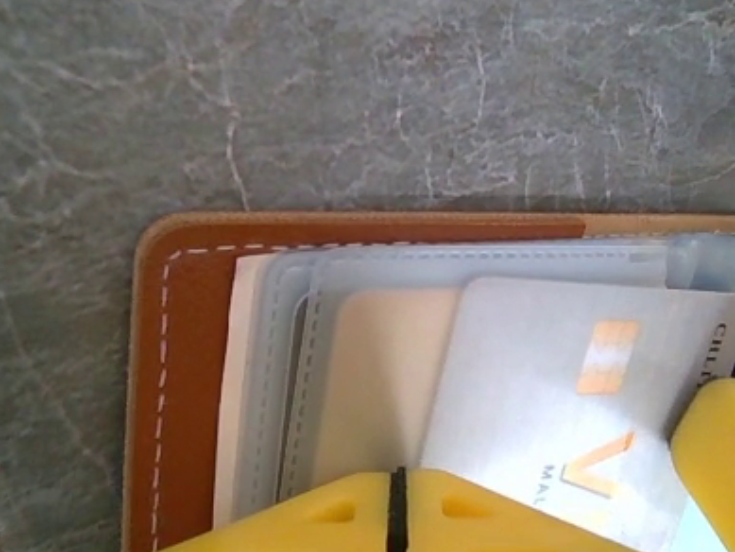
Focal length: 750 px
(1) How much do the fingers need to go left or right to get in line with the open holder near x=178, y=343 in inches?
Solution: left: 0.9 inches
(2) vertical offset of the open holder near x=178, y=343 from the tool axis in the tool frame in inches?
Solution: up: 1.1 inches
